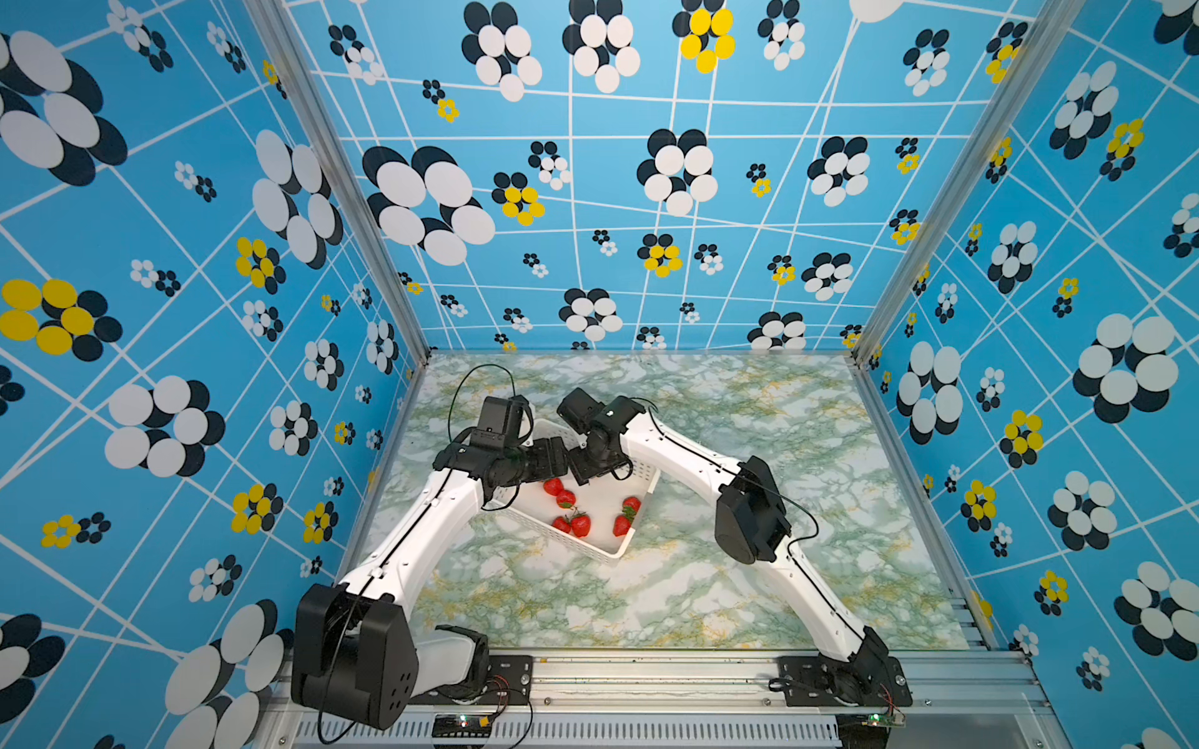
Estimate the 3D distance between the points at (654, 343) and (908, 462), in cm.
67.5
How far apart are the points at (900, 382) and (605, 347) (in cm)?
74.0
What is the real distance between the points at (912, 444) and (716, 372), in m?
0.475
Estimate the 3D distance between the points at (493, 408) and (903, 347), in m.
0.959
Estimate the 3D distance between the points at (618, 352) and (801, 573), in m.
0.765
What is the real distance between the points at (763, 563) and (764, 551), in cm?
2.4
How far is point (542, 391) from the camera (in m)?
1.153
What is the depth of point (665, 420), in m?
1.090
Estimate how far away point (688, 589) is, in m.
0.850
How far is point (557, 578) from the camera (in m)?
0.864
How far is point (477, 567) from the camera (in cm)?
87.7
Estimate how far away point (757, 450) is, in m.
1.042
